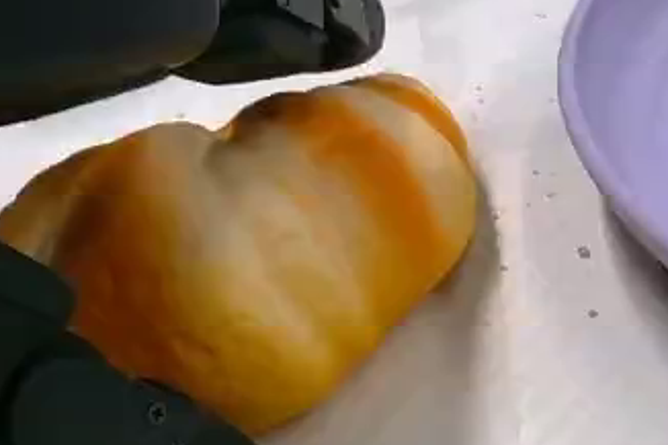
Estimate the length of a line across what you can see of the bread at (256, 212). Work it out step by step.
True size: about 5.4 cm
Opposite edges: (168, 124), (384, 340)
Size in the image = sqrt((384 - 168)^2 + (340 - 124)^2) = 305 px
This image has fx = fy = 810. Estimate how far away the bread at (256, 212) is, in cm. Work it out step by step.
Distance from the camera = focal length * true size / size in the image = 810 * 5.4 / 305 = 14.3 cm
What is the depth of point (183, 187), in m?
0.134
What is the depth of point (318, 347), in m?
0.137
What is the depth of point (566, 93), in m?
0.150
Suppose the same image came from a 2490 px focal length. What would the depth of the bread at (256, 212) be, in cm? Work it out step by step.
Distance from the camera = focal length * true size / size in the image = 2490 * 5.4 / 305 = 44.1 cm
